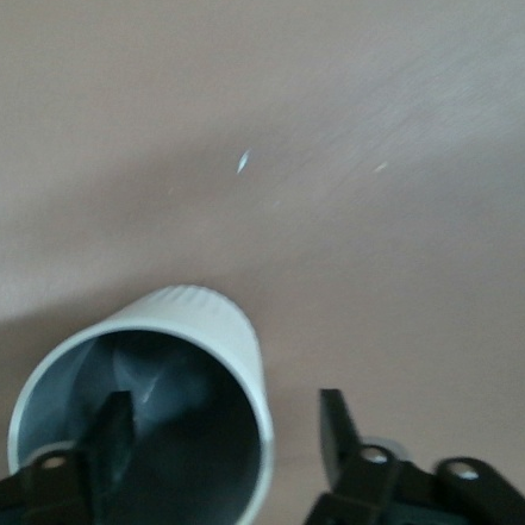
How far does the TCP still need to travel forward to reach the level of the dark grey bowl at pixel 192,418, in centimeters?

roughly 4.6 cm

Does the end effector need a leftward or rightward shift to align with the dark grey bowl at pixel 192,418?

left

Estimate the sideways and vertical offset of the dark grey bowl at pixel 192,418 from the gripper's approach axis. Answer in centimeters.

left: 1.9 cm, down: 2.8 cm

